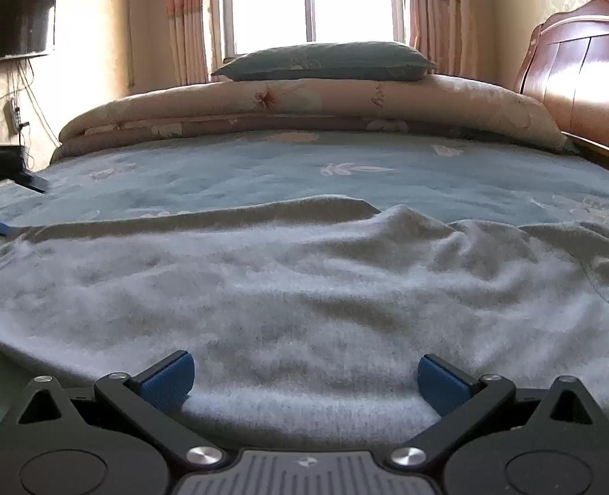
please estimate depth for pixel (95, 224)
~34.0 cm.
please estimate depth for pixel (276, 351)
~16.0 cm.
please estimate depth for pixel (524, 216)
~33.4 cm.
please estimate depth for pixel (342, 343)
~16.3 cm.
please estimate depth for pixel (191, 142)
~92.4 cm.
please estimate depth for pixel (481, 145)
~74.9 cm.
